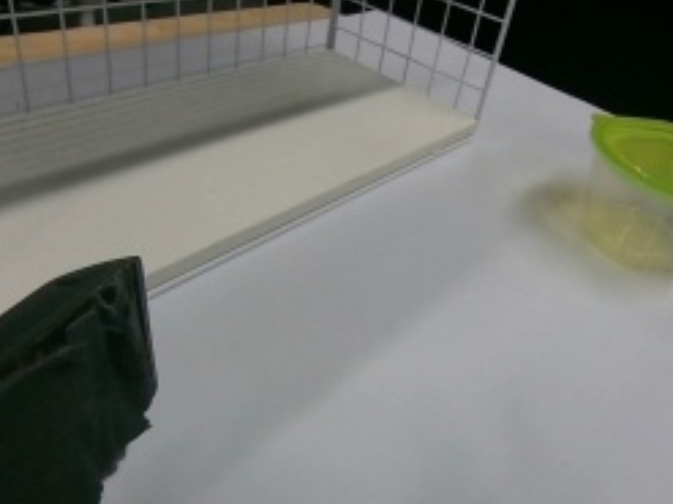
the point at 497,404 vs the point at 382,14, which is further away the point at 382,14
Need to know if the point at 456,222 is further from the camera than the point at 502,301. yes
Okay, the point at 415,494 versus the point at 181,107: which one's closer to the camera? the point at 415,494
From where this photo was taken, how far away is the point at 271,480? 20.8 cm
